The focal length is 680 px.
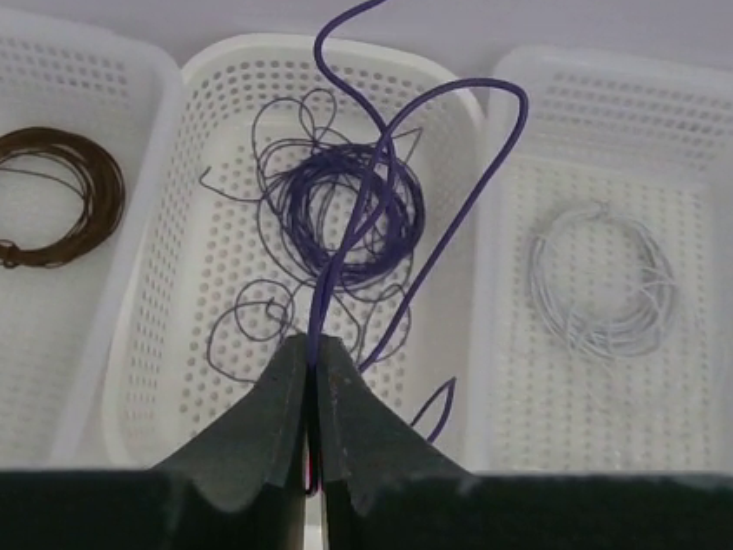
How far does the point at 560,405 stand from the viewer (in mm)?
541

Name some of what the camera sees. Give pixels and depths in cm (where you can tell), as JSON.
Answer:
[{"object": "brown coil", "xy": [39, 193], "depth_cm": 53.4}, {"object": "white coil", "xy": [603, 280], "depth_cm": 58.0}, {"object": "thin purple wire", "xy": [318, 52]}, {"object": "purple coil", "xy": [351, 202], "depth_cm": 56.9}]

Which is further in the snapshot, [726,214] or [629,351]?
[726,214]

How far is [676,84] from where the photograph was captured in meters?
0.54

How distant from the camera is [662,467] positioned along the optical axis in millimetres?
537

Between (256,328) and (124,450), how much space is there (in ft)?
0.49

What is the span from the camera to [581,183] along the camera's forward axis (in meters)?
0.61

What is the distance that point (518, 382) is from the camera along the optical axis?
54.1cm

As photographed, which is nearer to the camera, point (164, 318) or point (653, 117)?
point (164, 318)

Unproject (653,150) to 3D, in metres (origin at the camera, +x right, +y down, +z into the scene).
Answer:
(0.245, -0.107, 0.600)

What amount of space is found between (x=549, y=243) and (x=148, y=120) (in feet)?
1.14

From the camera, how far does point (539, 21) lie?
504 mm

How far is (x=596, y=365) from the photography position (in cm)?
55.6

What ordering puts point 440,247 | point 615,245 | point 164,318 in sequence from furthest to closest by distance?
point 615,245, point 440,247, point 164,318

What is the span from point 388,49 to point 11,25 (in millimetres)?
283

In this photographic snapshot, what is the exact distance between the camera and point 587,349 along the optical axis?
0.56 meters

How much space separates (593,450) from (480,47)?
1.061 feet

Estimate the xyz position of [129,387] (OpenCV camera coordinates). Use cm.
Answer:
(-15.8, 7.5, 43.5)
